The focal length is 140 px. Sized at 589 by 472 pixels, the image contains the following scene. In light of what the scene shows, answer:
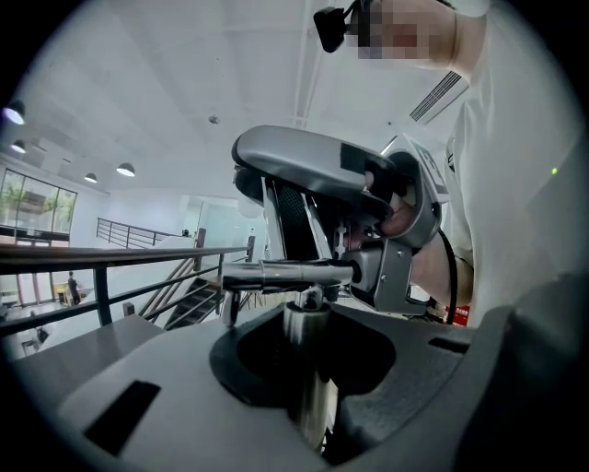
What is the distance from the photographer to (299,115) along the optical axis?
2163mm

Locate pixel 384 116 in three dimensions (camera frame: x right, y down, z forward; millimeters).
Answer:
(1532, -2068, 1740)

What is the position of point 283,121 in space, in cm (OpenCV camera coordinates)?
(-25.8, -240.0, 244.5)

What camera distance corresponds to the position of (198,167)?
3.337 meters

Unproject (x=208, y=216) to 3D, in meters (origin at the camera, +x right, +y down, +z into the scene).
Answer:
(-3.566, -0.775, 5.092)

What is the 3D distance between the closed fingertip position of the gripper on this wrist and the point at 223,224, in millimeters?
5868

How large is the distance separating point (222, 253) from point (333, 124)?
3033mm

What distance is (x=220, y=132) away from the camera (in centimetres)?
278.8

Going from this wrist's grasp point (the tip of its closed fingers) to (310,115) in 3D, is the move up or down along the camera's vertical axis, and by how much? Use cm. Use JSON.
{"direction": "up", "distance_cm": 230.9}

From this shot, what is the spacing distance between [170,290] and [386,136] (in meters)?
5.649

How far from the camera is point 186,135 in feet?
9.115

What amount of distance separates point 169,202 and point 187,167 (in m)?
1.209

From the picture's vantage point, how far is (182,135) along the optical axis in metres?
2.752

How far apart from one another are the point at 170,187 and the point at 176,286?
3003 millimetres

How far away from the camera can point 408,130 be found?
1.767m

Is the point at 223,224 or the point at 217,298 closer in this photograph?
the point at 217,298

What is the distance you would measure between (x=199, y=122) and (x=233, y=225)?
144.64 inches

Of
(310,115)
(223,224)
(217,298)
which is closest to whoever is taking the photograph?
(217,298)

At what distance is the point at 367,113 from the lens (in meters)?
1.818

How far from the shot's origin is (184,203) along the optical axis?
3.565m

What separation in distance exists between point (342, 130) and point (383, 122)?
81.8 centimetres

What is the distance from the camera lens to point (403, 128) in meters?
1.787

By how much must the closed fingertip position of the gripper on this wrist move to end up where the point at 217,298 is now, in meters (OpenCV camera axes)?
(-1.110, 0.832, 1.597)

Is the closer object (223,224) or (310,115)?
(310,115)

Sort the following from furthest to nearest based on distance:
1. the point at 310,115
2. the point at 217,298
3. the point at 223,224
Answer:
the point at 223,224 > the point at 310,115 > the point at 217,298
